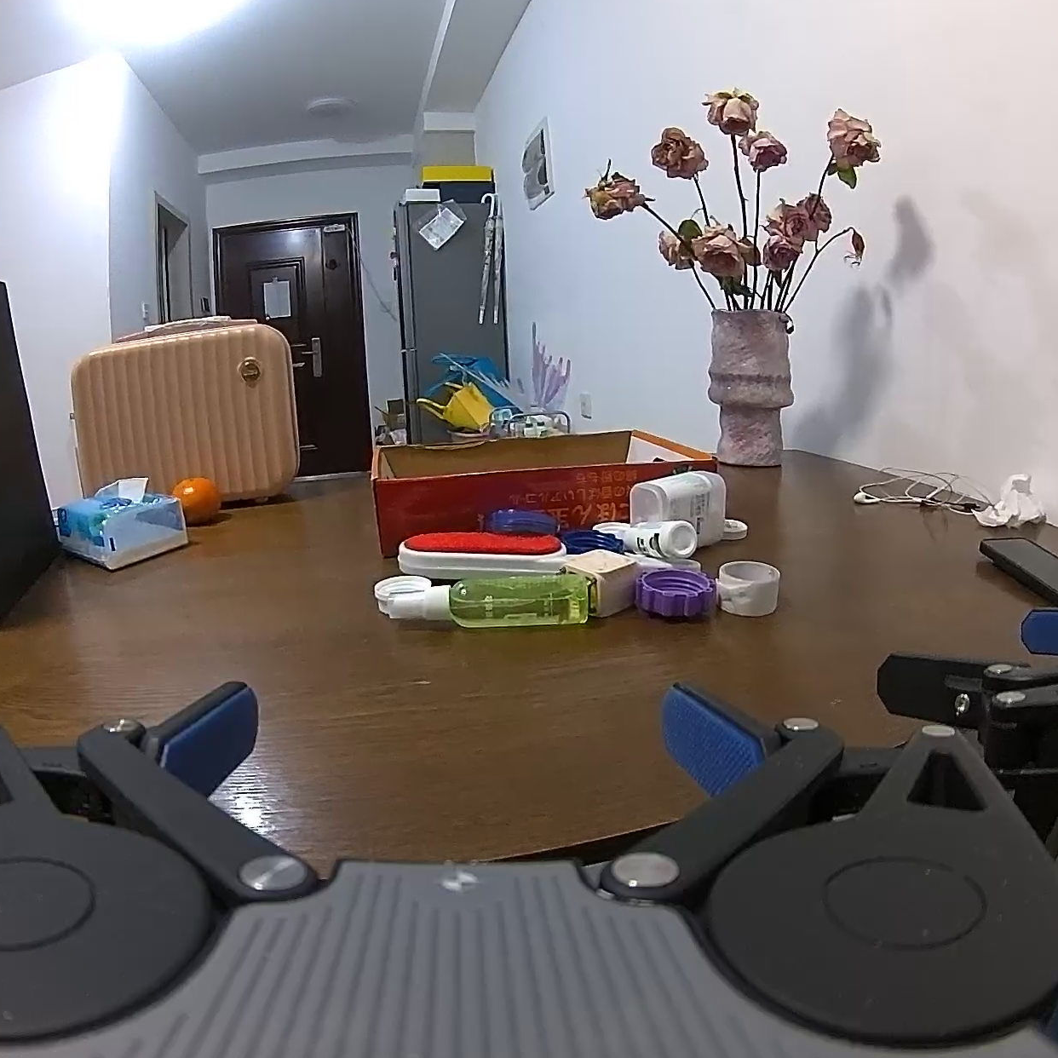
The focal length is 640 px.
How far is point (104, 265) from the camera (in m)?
2.465
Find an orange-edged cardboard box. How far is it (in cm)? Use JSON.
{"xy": [581, 479], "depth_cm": 56.3}
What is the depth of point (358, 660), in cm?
37.7
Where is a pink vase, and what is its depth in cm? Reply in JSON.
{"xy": [751, 367], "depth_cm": 84.7}
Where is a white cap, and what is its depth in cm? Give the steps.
Location: (434, 601)
Edges: (389, 602), (449, 602)
Span in the image = 449 - 389 = 60 px
Actual span ≈ 4.0 cm
Distance from the camera = focal length * actual span / span in the image = 640 * 4.0 / 60 = 42.7 cm
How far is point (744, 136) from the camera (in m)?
0.649
